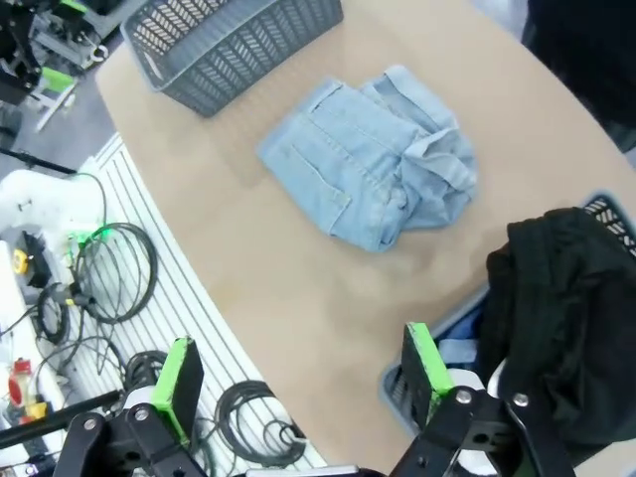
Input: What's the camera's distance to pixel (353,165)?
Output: Around 40.4cm.
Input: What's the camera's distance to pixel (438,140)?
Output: Around 36.9cm.
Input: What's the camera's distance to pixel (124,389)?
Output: Around 66.1cm.
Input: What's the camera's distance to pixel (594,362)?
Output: Around 22.8cm.
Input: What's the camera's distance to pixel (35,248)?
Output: Around 78.2cm.
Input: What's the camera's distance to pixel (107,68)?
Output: Around 61.6cm.
